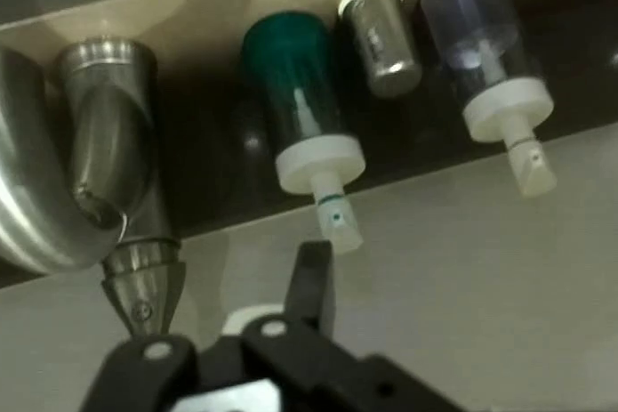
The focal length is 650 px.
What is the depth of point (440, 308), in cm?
50.7
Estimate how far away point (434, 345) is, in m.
0.503
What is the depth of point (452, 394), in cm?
49.8
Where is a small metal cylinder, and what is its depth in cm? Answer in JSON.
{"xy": [381, 38], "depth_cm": 44.2}
